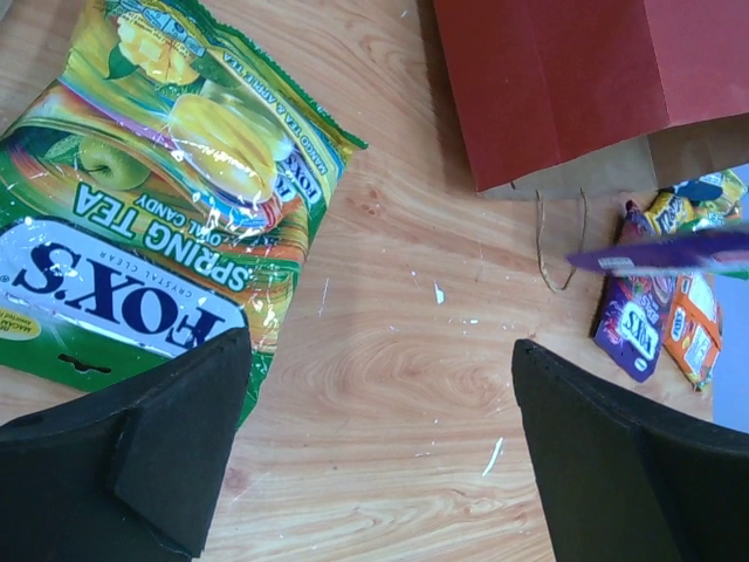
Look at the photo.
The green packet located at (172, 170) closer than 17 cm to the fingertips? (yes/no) Yes.
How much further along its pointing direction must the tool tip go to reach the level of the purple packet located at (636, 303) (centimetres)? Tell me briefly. Still 20.8 cm.
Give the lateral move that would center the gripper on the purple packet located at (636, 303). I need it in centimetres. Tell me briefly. Looks like 25.7 cm to the right.
